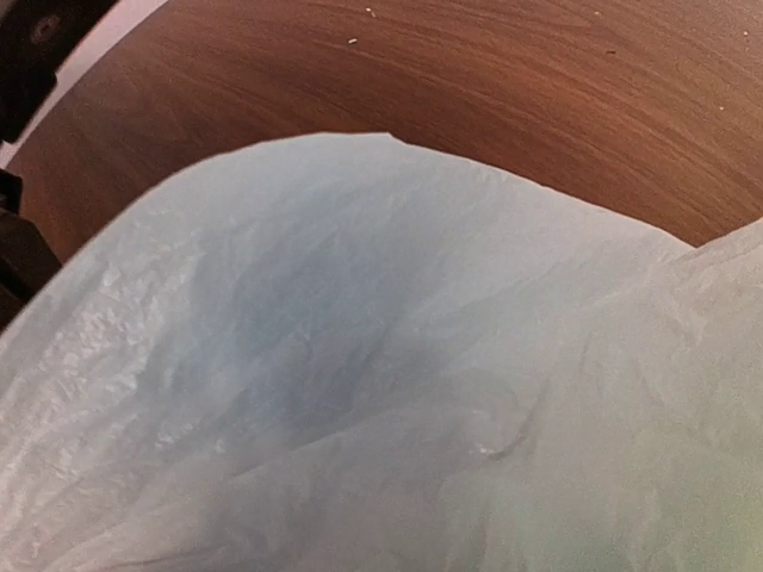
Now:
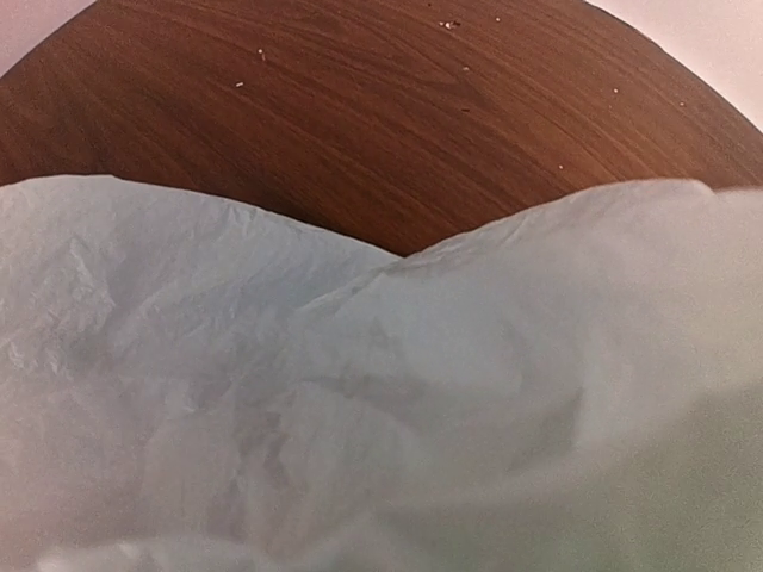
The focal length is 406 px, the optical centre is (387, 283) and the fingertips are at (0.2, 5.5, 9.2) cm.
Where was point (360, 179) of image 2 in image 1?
[518, 123]
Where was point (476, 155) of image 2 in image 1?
[637, 96]
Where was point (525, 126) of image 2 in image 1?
[675, 67]
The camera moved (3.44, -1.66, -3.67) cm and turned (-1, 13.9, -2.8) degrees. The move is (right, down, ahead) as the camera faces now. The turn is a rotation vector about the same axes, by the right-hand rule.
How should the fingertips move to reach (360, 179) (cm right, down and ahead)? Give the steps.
Match in image 1: (518, 123)
Lens distortion: too large to triangulate
Estimated depth ≈ 20.5 cm
Right of the camera ≈ -1.4 cm
Down from the camera ≈ -5.4 cm
Offset = (right, down, depth) − fingertips = (-1.4, -5.4, 20.5) − (0.2, 5.5, 9.2) = (-1.6, -10.9, 11.3) cm
Between the fingers? no
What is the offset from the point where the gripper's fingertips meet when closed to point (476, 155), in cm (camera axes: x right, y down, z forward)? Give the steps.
Match in image 1: (637, 96)
Lens distortion: too large to triangulate
Estimated depth ≈ 21.6 cm
Right of the camera ≈ 5.0 cm
Down from the camera ≈ -7.2 cm
Offset = (right, down, depth) − fingertips = (5.0, -7.2, 21.6) − (0.2, 5.5, 9.2) = (4.8, -12.7, 12.4) cm
Between the fingers? no
